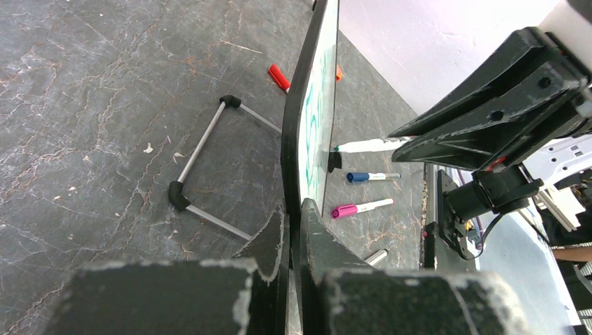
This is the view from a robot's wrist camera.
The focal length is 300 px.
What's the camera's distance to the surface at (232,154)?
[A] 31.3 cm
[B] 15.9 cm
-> [A] 31.3 cm
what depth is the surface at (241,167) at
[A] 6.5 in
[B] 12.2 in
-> [B] 12.2 in
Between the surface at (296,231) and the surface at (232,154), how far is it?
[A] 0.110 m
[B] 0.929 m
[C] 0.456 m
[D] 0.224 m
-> [D] 0.224 m
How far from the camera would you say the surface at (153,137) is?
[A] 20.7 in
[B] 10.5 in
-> [B] 10.5 in
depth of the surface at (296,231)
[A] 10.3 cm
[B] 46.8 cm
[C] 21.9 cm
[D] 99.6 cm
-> [A] 10.3 cm
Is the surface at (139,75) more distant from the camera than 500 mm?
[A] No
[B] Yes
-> [A] No
